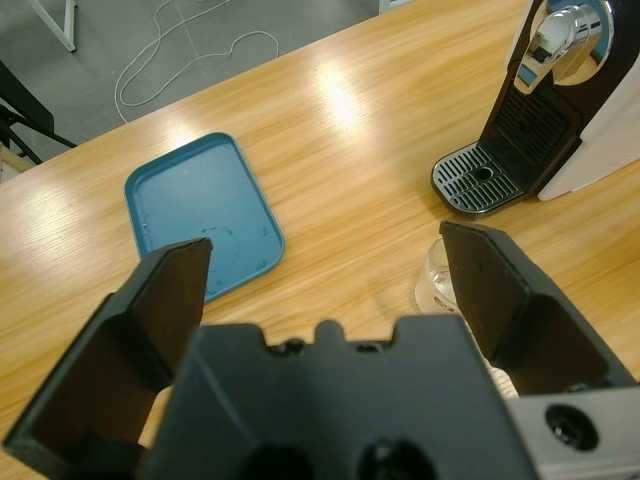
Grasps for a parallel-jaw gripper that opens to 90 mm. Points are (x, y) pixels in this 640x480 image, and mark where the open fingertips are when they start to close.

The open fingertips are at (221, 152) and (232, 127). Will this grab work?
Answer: Yes

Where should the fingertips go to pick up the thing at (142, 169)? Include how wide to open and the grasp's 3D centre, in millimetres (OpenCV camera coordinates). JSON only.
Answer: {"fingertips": [[183, 139], [189, 165]], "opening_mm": 53, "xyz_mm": [-204, -156, 433]}

